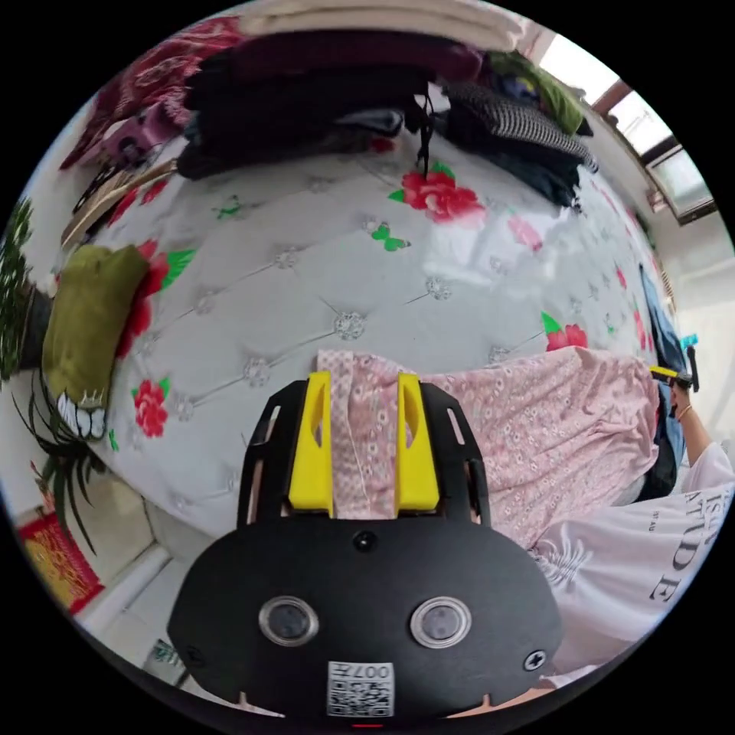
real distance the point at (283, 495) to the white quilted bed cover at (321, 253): 26.3 centimeters
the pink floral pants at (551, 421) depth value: 25.6 centimeters
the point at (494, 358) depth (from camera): 25.3 centimeters
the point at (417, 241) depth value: 25.5 centimeters
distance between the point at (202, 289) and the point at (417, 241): 29.6 centimeters
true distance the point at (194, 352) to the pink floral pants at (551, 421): 51.5 centimeters
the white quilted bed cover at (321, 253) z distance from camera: 24.1 centimeters
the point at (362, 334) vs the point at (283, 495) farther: the point at (362, 334)
